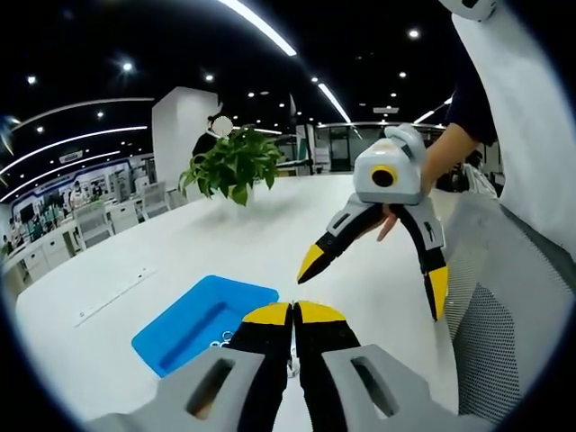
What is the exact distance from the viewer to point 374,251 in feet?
1.237

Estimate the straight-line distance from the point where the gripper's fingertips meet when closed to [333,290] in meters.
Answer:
0.188

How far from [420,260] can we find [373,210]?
8.4cm

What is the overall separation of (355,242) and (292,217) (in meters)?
0.272

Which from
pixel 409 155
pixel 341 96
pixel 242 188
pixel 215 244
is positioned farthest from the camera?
pixel 341 96

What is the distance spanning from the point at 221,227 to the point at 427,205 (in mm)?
597

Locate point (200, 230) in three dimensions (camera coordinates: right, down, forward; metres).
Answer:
(-0.319, 0.051, 0.606)

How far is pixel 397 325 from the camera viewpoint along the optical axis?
188mm

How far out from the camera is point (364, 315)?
0.720ft

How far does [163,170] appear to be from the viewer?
2.931 m

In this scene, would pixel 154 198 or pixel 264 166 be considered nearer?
pixel 264 166

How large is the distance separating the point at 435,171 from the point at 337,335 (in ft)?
0.838

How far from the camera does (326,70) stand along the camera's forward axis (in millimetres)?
2984

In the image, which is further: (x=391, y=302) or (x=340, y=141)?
(x=340, y=141)

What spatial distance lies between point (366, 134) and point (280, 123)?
8.774 feet

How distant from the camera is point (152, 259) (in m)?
0.412

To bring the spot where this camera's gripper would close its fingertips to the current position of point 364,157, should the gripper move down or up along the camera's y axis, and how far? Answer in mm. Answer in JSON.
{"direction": "up", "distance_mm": 118}

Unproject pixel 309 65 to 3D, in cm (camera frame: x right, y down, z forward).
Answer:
(32.9, -290.0, 279.0)

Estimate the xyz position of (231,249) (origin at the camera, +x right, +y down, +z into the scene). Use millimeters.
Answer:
(-150, 84, 453)

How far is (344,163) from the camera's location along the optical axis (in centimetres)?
559.1

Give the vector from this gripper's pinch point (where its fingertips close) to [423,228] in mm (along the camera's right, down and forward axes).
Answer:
(131, -46, 45)

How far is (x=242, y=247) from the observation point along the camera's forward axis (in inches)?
18.27

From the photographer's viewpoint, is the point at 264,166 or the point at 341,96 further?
the point at 341,96

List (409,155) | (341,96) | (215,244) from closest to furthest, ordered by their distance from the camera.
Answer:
(409,155), (215,244), (341,96)

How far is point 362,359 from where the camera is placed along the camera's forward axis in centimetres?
4.9

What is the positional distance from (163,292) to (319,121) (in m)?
6.072

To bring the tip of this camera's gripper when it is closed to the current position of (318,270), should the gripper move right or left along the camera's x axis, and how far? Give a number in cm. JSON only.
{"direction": "right", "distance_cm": 2.7}
